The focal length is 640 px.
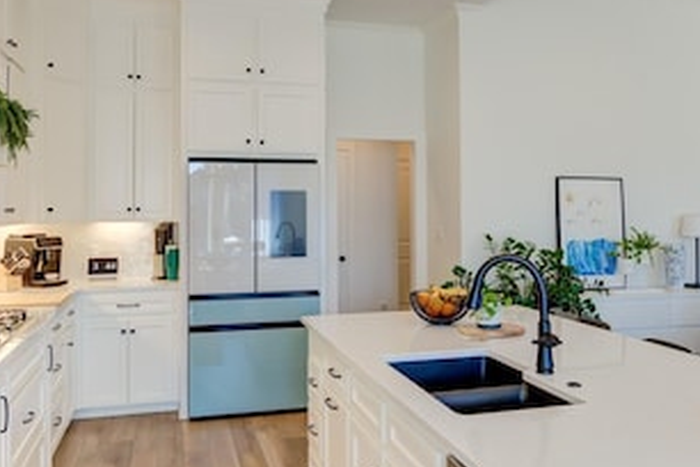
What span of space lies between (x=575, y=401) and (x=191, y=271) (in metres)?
3.22

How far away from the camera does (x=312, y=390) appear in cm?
325

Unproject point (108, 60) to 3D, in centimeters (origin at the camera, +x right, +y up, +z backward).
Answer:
(-181, 131, -485)

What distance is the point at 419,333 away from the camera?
9.20 ft

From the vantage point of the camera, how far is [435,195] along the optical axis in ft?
18.5

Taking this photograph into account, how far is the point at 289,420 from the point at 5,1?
3208 mm

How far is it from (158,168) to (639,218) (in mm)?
4018

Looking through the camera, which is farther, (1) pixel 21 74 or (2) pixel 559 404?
(1) pixel 21 74

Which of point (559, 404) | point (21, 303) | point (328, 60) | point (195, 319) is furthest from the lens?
point (328, 60)

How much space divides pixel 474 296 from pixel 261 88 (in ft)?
9.63

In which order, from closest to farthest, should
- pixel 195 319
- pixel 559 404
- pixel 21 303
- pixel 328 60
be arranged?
pixel 559 404, pixel 21 303, pixel 195 319, pixel 328 60

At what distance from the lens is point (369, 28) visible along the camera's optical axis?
556cm

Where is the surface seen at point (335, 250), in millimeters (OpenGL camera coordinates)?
(-109, -124, -5158)

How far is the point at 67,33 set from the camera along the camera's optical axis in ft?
15.1

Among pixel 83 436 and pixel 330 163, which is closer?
pixel 83 436

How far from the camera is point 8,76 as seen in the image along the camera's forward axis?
3.67 metres

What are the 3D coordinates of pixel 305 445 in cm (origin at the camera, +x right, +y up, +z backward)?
(-27, -131, -411)

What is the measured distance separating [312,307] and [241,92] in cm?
165

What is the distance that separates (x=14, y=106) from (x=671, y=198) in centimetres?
510

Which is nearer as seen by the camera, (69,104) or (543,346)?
(543,346)

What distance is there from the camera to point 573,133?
17.5 ft

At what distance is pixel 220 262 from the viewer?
461 cm

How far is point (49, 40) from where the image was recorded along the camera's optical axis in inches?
179
